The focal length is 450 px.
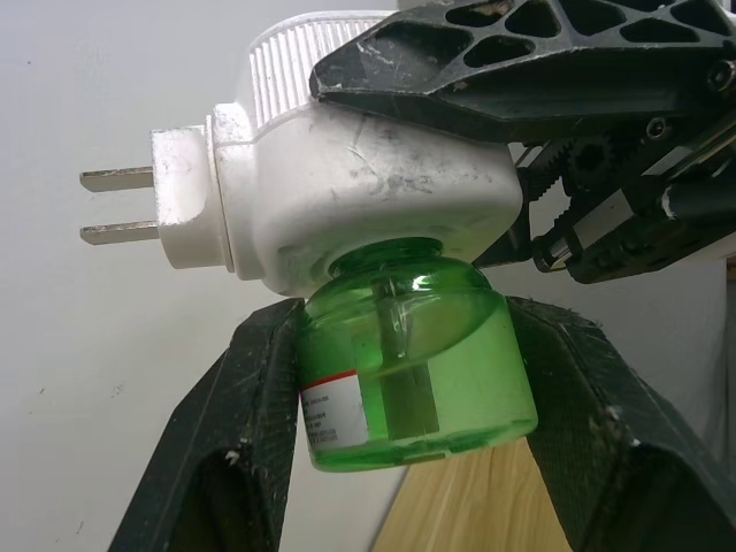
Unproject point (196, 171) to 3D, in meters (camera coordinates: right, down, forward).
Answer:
(-0.033, -0.020, 0.086)

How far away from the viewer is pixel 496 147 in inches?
3.06

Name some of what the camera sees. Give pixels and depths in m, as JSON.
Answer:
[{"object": "green liquid bottle", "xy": [408, 374], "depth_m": 0.072}]

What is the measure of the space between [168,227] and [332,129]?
0.117 ft

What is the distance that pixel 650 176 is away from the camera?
95 mm

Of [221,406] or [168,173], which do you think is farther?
[168,173]

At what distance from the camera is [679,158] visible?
0.287 ft

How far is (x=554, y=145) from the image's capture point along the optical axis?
0.395ft

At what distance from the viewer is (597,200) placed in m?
0.112

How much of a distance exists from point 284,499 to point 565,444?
45 mm

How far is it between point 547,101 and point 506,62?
1.0 cm

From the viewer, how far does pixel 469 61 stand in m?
0.075

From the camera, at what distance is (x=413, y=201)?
2.94 inches

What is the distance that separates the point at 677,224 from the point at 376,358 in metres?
0.070

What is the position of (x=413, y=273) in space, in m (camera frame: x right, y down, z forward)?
(0.008, -0.001, 0.077)

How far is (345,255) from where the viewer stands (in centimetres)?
8.5
